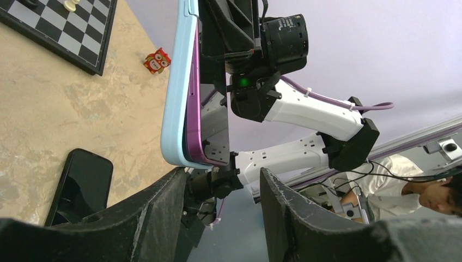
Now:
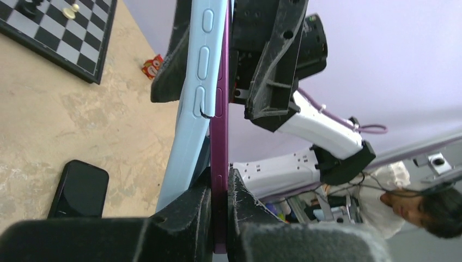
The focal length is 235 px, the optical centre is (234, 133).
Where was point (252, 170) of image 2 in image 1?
[258, 157]
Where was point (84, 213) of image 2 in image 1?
[88, 201]
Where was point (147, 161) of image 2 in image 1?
[152, 153]
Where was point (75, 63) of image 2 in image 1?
[77, 54]
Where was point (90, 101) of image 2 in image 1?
[93, 92]
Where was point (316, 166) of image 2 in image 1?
[324, 150]
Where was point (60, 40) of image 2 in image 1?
[62, 31]
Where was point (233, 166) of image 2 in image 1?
[240, 155]
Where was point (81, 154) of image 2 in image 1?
[85, 143]
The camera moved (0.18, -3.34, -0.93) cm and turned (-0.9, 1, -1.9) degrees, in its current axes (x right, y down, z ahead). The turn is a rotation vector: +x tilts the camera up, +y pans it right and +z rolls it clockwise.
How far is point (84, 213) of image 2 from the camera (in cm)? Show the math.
Same point in image 1: (88, 201)
Lens distortion: small
Corrected for the turn = (88, 201) rotated by (0.9, -1, 1.9) degrees = (81, 193)
Parallax in y = 193 - 213 = -20 px
Pixels from centre = 193 - 133 = 60 px
Depth = (focal length * move down - pixels from centre * move ahead) / parallax = (235 * (-3.34) - 60 * (-0.93)) / (-20) = (-784.9 - (-55.8)) / (-20) = -729.1 / (-20) = 36.5 cm
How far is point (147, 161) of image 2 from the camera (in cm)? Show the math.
Same point in image 1: (152, 153)
Lens distortion: small
Corrected for the turn = (152, 153) rotated by (0.9, -1, 1.9) degrees = (147, 147)
Parallax in y = 147 - 161 = -14 px
Pixels from centre = 147 - 133 = 14 px
Depth = (focal length * move down - pixels from centre * move ahead) / parallax = (235 * (-3.34) - 14 * (-0.93)) / (-14) = (-784.9 - (-13.02)) / (-14) = -771.88 / (-14) = 55.1 cm
